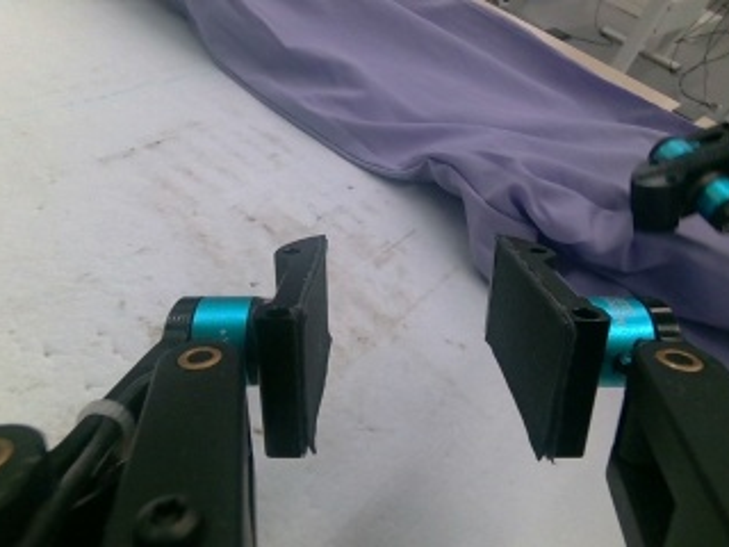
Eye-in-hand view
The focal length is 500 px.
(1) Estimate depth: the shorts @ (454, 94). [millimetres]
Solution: Roughly 272 millimetres.
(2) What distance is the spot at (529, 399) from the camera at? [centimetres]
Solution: I'd say 8.6 centimetres.
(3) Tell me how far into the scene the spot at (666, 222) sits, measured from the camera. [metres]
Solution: 0.179 metres, roughly.
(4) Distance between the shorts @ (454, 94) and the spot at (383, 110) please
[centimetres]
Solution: About 5.7 centimetres apart.
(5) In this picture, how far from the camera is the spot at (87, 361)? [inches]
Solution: Roughly 5.1 inches.
